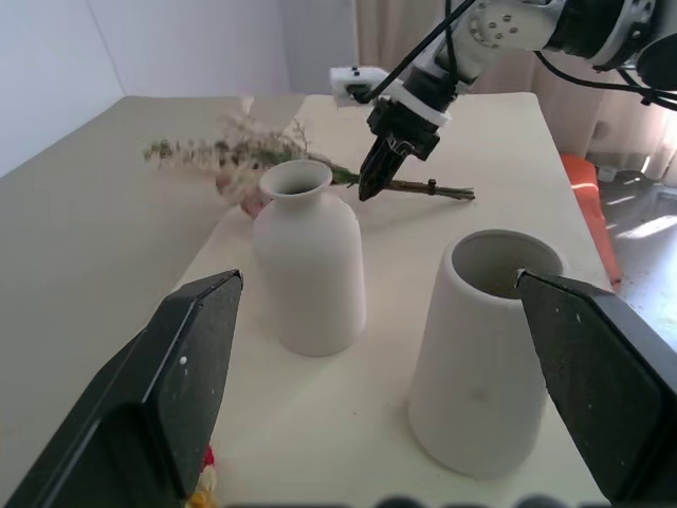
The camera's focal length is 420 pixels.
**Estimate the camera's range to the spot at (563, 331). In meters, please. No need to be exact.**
0.08 meters

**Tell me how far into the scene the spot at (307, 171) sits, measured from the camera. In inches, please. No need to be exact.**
11 inches

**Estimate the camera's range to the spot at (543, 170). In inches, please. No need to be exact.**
20 inches

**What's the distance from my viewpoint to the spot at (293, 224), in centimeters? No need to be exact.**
27 centimeters

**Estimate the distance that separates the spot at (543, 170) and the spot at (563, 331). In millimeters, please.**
481 millimeters

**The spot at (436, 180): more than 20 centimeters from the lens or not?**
yes

